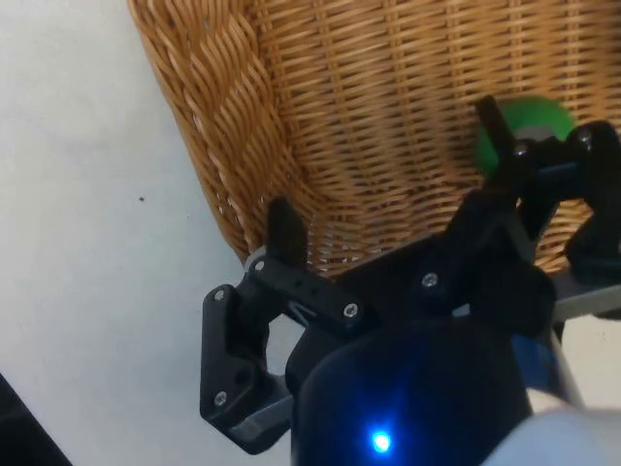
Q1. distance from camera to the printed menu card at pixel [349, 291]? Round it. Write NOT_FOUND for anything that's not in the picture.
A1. NOT_FOUND

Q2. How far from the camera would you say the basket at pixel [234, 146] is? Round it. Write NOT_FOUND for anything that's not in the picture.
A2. It's 10 in away.

